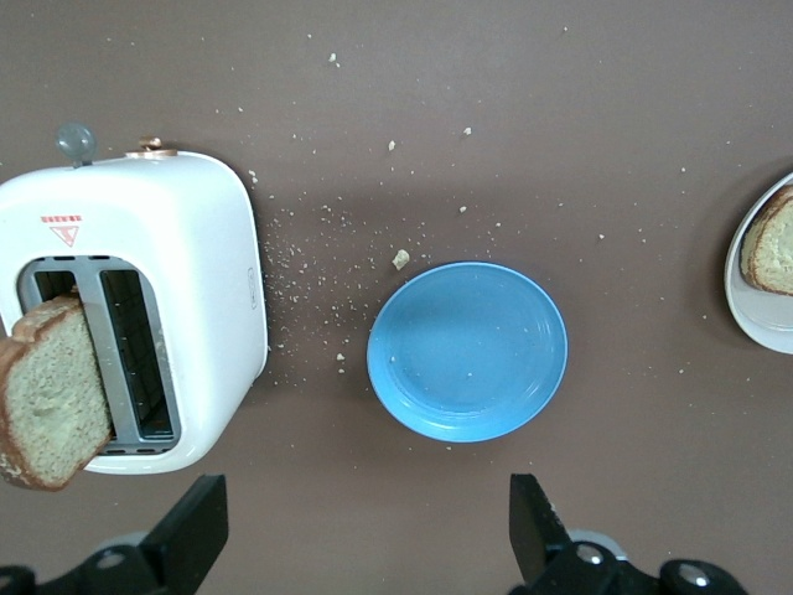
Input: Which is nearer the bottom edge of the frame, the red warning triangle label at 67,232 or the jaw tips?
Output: the jaw tips
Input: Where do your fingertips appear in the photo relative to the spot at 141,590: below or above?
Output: above
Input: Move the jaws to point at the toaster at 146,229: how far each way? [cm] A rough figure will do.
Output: left by 15 and up by 10
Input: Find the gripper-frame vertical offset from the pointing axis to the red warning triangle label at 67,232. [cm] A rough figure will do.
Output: up by 9
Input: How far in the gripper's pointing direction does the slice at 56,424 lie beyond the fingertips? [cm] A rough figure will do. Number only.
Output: 13
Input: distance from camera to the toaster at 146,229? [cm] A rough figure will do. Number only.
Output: 29
